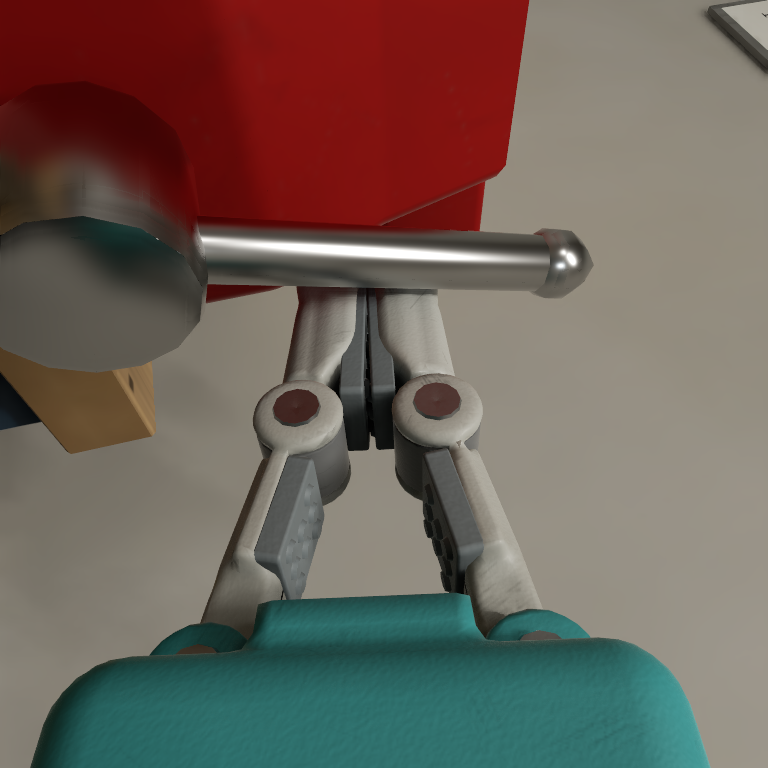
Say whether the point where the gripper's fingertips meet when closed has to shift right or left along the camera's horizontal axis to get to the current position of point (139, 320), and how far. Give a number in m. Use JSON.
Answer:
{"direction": "left", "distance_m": 0.030}

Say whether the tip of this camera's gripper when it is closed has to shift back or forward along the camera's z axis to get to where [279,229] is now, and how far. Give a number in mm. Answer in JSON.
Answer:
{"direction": "back", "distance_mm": 22}

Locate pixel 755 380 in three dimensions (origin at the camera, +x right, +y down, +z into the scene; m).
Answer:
(0.275, -0.003, 0.498)

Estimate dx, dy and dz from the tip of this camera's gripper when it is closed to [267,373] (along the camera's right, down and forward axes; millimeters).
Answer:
(-86, 3, 394)

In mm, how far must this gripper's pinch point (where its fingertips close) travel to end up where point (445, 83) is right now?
48

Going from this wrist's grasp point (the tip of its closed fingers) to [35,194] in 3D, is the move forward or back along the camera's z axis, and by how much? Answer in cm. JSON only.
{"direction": "back", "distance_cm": 4.4}

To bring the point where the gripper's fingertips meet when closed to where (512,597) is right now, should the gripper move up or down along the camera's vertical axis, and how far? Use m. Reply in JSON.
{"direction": "down", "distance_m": 0.036}

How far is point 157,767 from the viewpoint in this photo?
0.174 feet

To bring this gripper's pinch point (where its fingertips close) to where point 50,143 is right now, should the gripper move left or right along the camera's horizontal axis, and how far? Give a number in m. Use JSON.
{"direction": "left", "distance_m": 0.038}

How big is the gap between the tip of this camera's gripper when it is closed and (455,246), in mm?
22

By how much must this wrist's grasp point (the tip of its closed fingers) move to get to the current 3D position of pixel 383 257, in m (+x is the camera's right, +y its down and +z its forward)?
(0.003, -0.009, -0.017)

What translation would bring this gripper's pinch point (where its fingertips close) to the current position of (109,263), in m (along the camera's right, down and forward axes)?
(-0.030, -0.004, -0.039)

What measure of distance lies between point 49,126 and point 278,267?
0.033 meters

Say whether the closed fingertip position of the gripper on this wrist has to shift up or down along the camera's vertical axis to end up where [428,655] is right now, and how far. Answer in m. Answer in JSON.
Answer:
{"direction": "down", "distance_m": 0.035}

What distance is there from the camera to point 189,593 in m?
0.418

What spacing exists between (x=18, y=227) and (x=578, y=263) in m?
0.083

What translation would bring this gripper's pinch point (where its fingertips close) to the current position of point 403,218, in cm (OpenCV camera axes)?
(0.8, -3.0, 4.8)

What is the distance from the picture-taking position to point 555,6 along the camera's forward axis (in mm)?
822

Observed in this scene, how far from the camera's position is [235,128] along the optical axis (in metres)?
0.105
